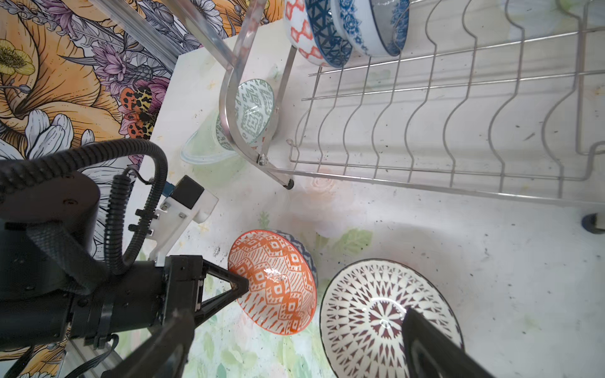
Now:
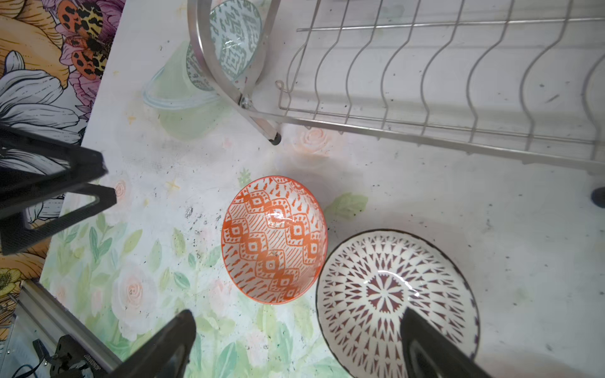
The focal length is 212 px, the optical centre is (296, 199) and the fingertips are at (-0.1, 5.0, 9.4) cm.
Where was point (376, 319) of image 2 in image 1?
[377, 344]
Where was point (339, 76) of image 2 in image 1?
[339, 129]
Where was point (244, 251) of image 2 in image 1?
[253, 284]
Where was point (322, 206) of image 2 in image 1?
[332, 242]
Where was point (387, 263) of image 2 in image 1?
[386, 290]
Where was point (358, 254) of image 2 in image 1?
[359, 281]
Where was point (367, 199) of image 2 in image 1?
[371, 234]
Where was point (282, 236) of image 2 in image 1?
[283, 263]
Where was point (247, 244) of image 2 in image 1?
[254, 276]
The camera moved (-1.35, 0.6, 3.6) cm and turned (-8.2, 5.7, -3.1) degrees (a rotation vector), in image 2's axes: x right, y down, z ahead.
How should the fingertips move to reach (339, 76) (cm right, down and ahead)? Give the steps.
Match in image 1: (339, 129)
Lens distortion: small, but non-square pixels can throw off triangulation
Depth ≈ 26.5 cm
Right of the camera ≈ 5.4 cm
Down from the camera ≈ -14.5 cm
From the fingertips = (right, down, depth) − fingertips = (5.4, -14.5, 26.5) − (-0.1, 5.0, 9.4) = (5.5, -19.5, 17.1) cm
Would the fingertips close on that exact spot? no
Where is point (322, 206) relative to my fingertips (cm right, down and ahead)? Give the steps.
Match in image 1: (332, 242)
Lens distortion: small
Corrected for the turn = (332, 242) rotated by (8.2, -5.7, 3.1) degrees = (309, 212)
Shift in x = 309 − 322 = -13 px
Pixels from centre = 309 − 296 = 13 px
Depth = (focal length × move right − pixels from centre × move ahead) / shift = (212 × (-1.35) − 13 × 3.6) / (-13) = (-286.2 − 46.8) / (-13) = -333 / (-13) = 25.6 cm
Right of the camera ≈ 3.2 cm
Down from the camera ≈ 0.7 cm
From the fingertips = (right, down, depth) − fingertips = (3.2, 0.7, 25.6) − (-0.1, 5.0, 9.4) = (3.3, -4.3, 16.2) cm
Would the fingertips close on that exact spot? no
